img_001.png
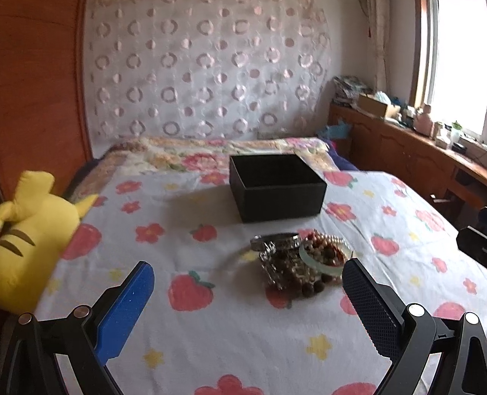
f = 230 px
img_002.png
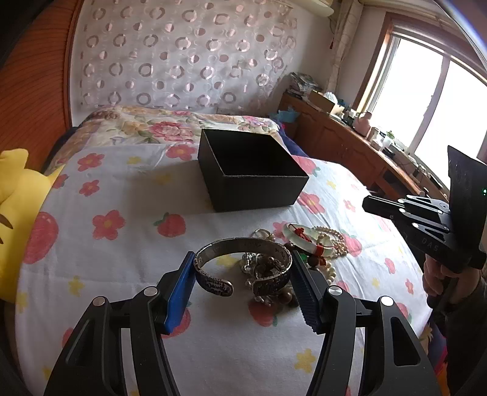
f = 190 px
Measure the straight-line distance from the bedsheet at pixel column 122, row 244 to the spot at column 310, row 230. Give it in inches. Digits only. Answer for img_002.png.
8.3

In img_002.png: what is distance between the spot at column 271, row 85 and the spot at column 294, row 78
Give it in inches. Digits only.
12.2

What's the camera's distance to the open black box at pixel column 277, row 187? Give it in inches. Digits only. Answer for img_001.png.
12.3

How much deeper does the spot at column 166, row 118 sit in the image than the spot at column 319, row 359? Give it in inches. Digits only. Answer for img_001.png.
71.6

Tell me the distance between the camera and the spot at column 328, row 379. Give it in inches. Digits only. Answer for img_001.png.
5.7

